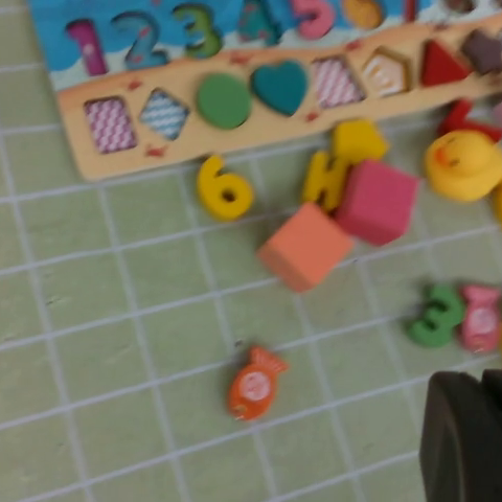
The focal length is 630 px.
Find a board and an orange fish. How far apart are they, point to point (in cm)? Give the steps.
Board: at (132, 63), depth ≈ 40.4 cm
Orange fish: at (255, 384), depth ≈ 35.7 cm
Offset across the image ≈ 20.9 cm
Depth offset = 40.4 - 35.7 = 4.7 cm
Distance = √(offset across the image² + depth offset²) = √(20.9² + 4.7²) = 21.4 cm
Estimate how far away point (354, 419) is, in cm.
37.7
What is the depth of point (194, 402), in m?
0.360
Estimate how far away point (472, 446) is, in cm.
8.7
